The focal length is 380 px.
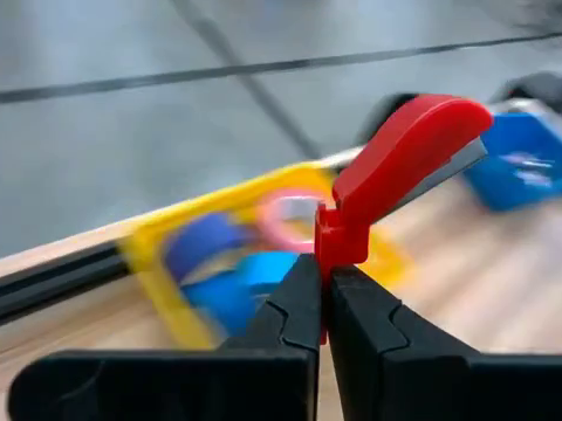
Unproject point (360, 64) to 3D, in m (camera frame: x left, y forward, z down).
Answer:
(-0.538, 2.576, -0.991)

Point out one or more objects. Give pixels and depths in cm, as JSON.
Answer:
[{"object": "red staple remover", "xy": [406, 147], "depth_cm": 8.0}]

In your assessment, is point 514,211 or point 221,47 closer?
point 514,211

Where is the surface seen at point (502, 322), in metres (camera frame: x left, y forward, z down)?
(-0.197, 0.331, 0.099)

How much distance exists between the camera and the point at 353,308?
7.3cm

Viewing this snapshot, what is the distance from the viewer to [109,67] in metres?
1.765

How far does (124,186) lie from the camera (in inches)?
54.04

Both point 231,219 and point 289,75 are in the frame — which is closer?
point 231,219

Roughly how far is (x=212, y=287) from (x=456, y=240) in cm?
27.7

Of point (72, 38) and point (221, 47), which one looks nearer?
point (72, 38)

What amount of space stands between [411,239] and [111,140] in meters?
1.407

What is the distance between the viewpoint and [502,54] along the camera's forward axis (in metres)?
3.491

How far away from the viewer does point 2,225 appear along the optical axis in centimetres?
114.7

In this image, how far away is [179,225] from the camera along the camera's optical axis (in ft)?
0.738

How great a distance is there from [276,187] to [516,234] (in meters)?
0.305

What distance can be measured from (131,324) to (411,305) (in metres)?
0.216

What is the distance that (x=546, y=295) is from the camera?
36.9 cm

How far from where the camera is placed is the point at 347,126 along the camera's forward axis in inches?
80.97
